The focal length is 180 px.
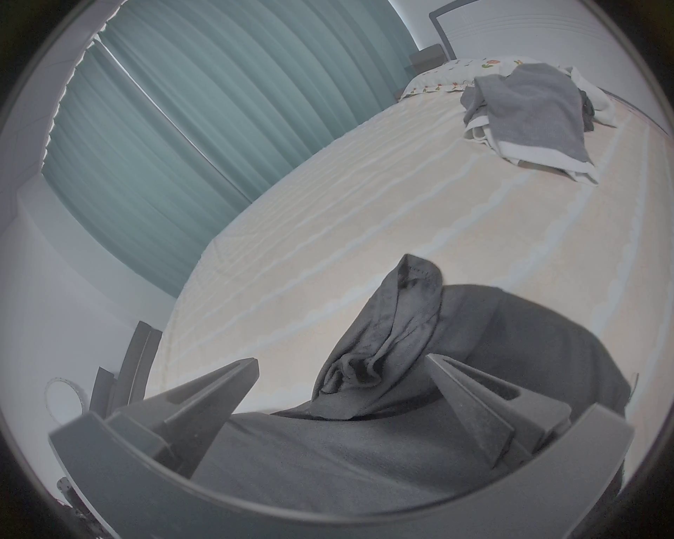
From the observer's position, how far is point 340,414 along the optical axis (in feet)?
0.38

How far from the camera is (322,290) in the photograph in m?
0.22

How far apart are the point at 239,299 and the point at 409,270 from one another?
0.32 m

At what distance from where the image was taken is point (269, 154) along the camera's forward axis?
1113 millimetres

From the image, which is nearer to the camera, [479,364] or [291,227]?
[479,364]

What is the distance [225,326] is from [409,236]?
1.145 ft

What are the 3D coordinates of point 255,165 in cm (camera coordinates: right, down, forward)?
(-59.2, -75.7, 114.4)

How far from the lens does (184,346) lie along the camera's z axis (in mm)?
383

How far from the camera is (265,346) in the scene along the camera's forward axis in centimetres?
21.8

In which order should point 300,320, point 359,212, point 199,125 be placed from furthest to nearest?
point 199,125 > point 359,212 > point 300,320

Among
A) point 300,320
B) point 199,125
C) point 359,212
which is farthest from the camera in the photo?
point 199,125

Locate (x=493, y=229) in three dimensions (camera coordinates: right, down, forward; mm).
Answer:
(152, -39, 140)

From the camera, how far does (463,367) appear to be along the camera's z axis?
0.224 feet

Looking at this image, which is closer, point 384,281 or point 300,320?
point 384,281

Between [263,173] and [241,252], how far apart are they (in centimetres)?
98.1

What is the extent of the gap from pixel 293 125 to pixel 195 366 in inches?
54.43

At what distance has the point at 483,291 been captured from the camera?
10.9cm

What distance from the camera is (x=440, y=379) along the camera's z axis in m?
0.07

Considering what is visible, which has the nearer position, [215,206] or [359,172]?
[359,172]

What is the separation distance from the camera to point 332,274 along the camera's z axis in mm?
228

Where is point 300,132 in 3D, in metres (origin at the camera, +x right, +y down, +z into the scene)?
(-0.245, -0.946, 1.052)

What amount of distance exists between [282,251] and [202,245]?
5.326ft

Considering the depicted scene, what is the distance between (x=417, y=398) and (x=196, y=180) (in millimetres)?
1681
